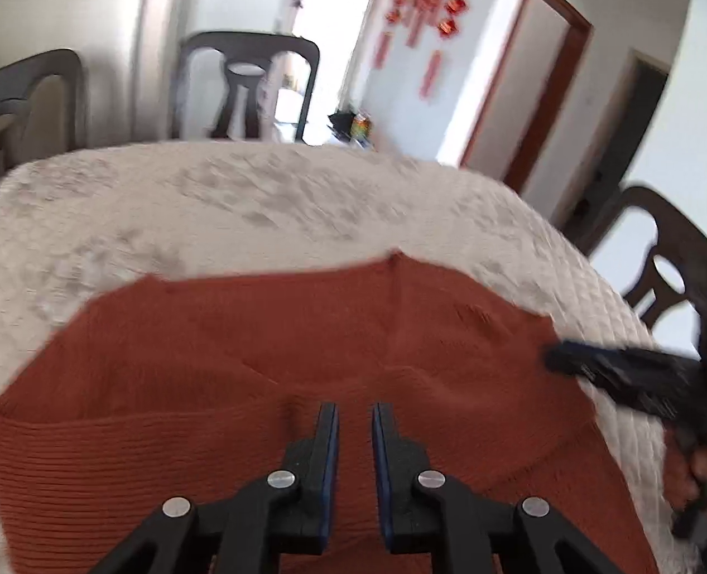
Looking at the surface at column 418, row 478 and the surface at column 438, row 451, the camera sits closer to the surface at column 418, row 478.
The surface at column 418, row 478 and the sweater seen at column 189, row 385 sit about 12.7 centimeters from each other.
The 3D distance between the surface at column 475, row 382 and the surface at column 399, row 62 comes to 308.9 centimeters.
